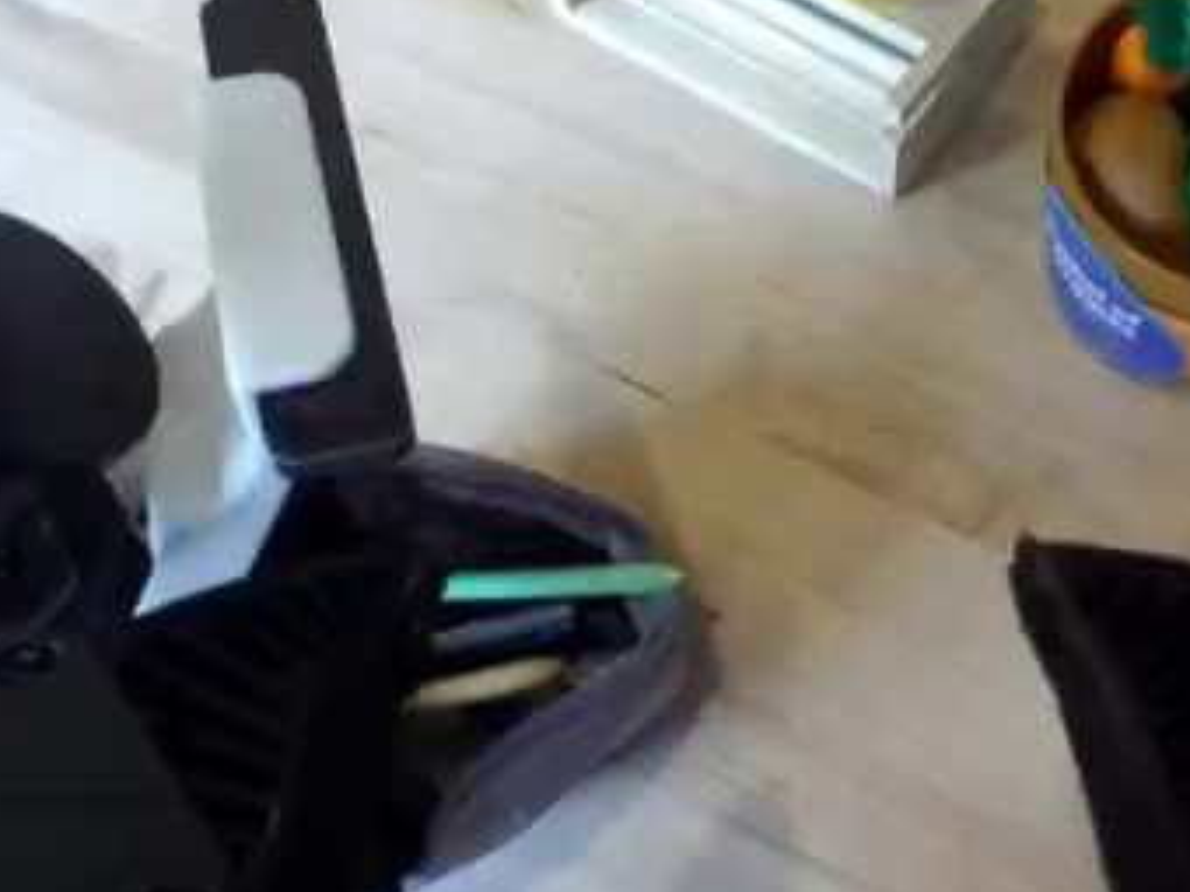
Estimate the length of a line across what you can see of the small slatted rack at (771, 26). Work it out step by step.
Real span ≈ 20.0 cm
Edges: (556, 7), (999, 74)
Span in the image = √((999 - 556)² + (74 - 7)²) = 448 px
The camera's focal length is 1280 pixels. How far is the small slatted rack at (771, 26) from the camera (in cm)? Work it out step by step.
Depth = focal length × real span / span in the image = 1280 × 20.0 / 448 = 57.1 cm
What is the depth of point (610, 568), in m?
0.445
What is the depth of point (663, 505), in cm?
50.3
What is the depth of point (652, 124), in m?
0.565
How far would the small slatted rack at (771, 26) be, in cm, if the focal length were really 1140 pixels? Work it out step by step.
Depth = focal length × real span / span in the image = 1140 × 20.0 / 448 = 50.9 cm
